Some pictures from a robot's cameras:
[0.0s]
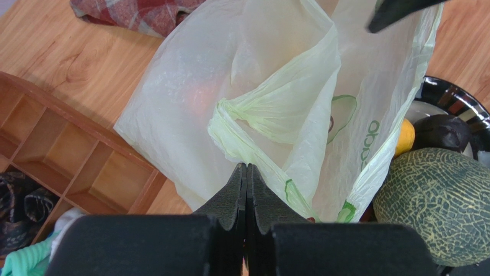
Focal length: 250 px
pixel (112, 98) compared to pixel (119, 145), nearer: Pixel (119, 145)
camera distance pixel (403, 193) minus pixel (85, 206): -7 centimeters
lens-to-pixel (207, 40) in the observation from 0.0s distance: 28 centimeters
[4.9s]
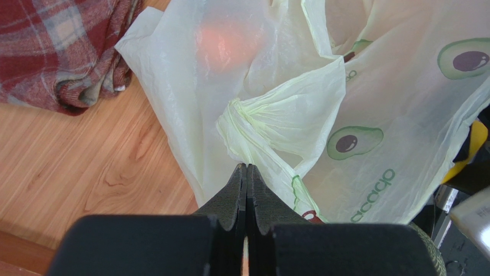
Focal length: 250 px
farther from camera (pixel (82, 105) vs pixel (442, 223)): Pixel (442, 223)
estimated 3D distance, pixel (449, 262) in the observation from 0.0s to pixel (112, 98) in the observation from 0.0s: 45 centimeters
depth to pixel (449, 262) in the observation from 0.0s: 23 centimeters
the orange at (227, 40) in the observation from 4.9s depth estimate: 28 centimeters
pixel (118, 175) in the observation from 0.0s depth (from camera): 35 centimeters
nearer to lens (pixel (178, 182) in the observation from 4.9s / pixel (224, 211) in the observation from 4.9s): Pixel (224, 211) in the observation from 4.9s
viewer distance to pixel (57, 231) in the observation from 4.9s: 29 centimeters
